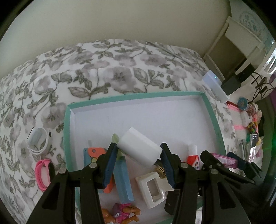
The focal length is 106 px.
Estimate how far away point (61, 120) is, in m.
0.168
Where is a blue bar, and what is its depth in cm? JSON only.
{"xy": [123, 179], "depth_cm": 11.3}
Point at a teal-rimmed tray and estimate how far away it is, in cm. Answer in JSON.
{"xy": [138, 95], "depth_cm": 18.2}
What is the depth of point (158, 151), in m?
0.101
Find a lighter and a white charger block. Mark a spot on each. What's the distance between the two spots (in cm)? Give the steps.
Lighter: pixel (222, 159), depth ≈ 13.0 cm
White charger block: pixel (139, 150), depth ≈ 9.9 cm
Difference across the image ≈ 15.2 cm
Depth difference = 13.0 − 9.9 = 3.1 cm
Straight-line distance = √(difference across the image² + depth difference²) = √(15.2² + 3.1²) = 15.5 cm
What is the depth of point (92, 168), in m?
0.070
